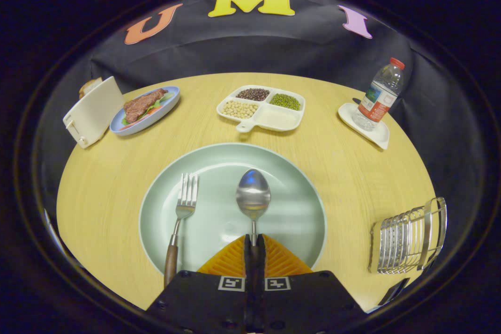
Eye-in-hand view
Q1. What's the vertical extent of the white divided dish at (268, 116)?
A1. approx. 1.5cm

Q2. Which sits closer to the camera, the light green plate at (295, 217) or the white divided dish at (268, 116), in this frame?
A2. the light green plate

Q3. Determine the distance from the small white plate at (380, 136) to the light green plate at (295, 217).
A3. approx. 30.9cm

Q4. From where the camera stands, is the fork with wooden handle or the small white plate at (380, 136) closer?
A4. the fork with wooden handle

